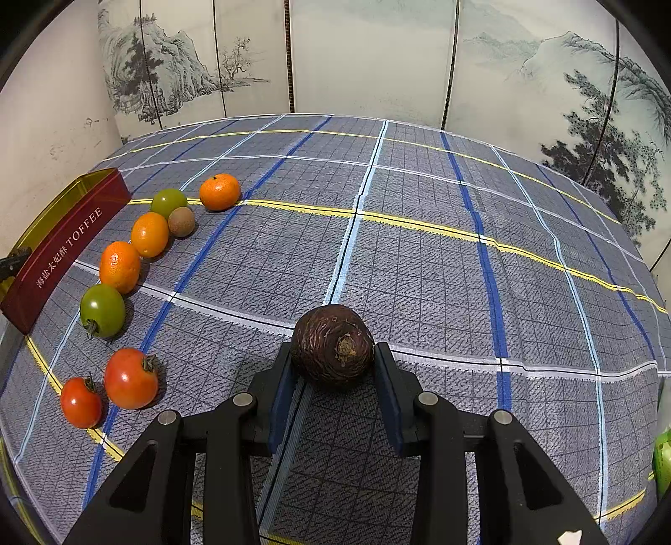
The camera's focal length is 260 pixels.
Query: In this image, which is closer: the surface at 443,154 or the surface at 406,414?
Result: the surface at 406,414
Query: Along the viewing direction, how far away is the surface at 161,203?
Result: 18.0 cm
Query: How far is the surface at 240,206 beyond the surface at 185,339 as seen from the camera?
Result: 8.2 cm
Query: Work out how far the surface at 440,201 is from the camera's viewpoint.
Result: 22.0 cm
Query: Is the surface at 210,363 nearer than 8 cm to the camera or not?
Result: no
